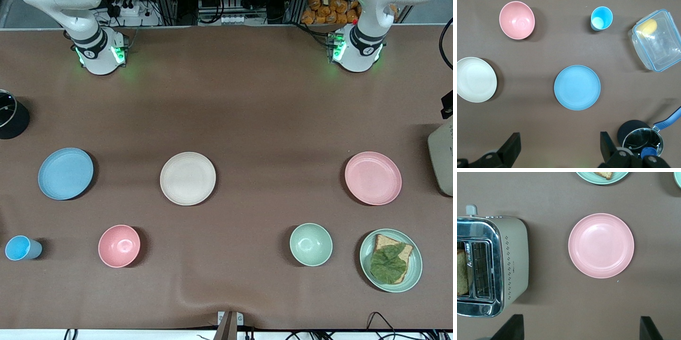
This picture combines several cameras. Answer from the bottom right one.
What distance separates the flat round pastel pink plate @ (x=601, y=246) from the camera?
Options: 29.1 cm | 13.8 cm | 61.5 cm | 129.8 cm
61.5 cm
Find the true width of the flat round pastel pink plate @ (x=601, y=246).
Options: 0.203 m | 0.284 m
0.203 m
